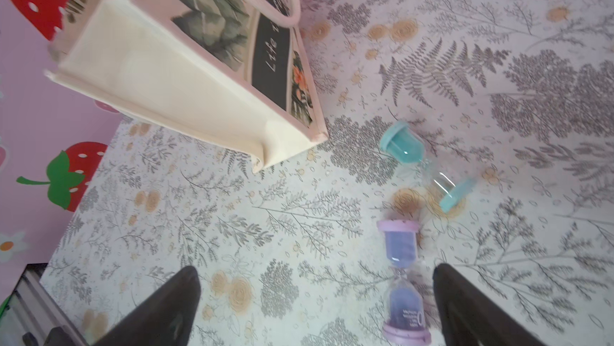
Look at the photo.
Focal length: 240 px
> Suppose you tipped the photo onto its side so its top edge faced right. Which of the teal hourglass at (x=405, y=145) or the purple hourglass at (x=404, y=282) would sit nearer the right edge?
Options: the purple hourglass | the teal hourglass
the teal hourglass
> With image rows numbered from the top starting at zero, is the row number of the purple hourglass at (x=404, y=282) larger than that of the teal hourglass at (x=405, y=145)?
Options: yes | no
yes
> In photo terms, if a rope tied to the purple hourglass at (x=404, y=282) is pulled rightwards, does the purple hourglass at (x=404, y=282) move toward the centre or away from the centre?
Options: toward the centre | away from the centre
away from the centre
